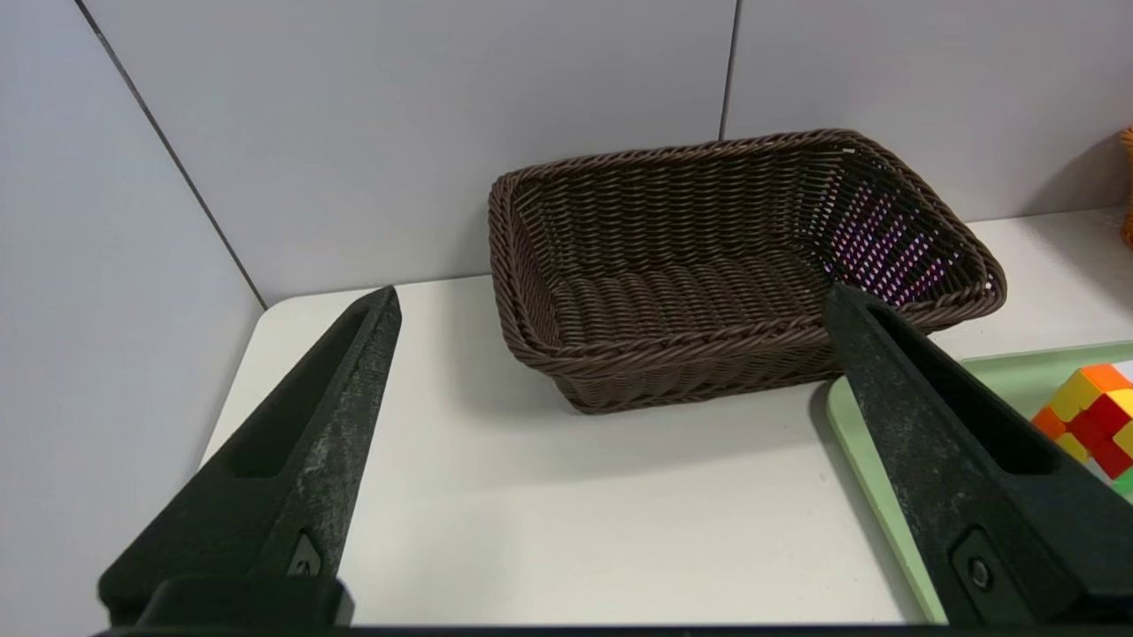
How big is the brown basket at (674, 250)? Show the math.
Physical size ≈ 29.6 cm
Opposite edges: (496, 296), (974, 238)
Size in the image = √((974 − 496)² + (296 − 238)²) = 482 px
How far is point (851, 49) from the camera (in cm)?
40.2
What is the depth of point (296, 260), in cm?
48.2
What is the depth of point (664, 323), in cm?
43.9
